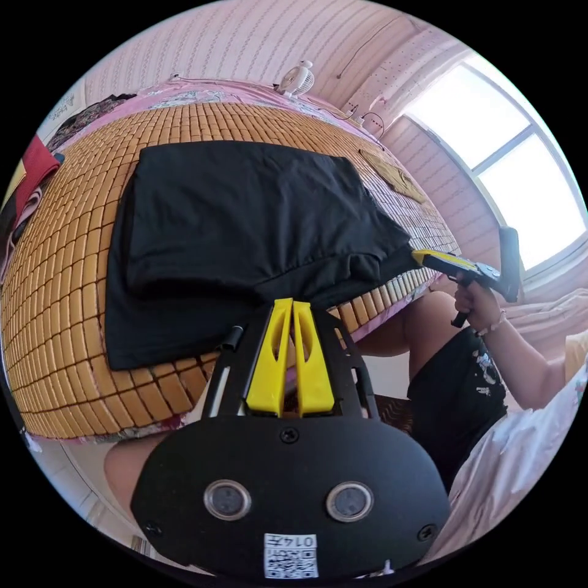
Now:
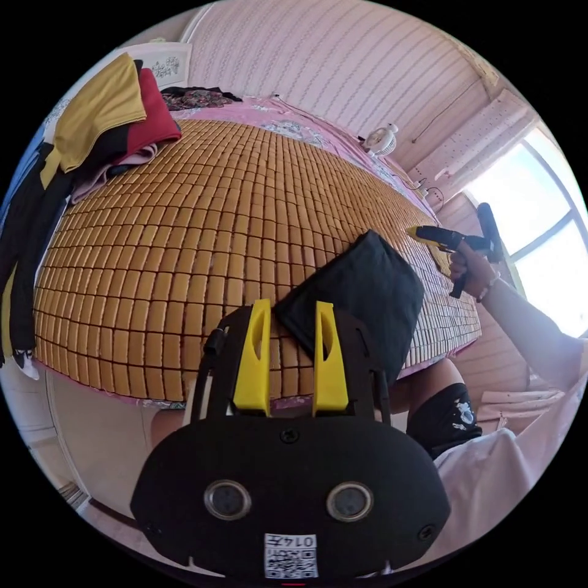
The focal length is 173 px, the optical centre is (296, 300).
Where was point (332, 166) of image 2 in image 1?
[228, 113]
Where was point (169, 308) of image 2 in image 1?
[52, 343]
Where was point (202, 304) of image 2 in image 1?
[69, 327]
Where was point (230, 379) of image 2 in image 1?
on the gripper
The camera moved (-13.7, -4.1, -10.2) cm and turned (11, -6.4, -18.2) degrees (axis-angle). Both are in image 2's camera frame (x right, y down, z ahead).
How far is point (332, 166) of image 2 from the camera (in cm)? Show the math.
In image 1: (228, 113)
Lens distortion: too large to triangulate
Depth by eye ≈ 57.9 cm
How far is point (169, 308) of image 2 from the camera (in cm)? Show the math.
In image 1: (52, 343)
Lens distortion: too large to triangulate
Depth by eye ≈ 20.2 cm
